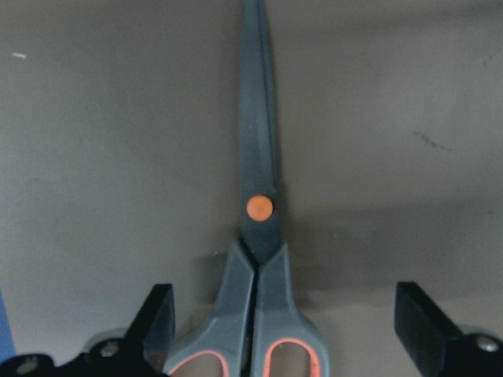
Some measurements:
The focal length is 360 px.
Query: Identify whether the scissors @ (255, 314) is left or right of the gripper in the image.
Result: Compared with the jaws, the scissors @ (255, 314) is off to the left.
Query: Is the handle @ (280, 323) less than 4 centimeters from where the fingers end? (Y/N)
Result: Y
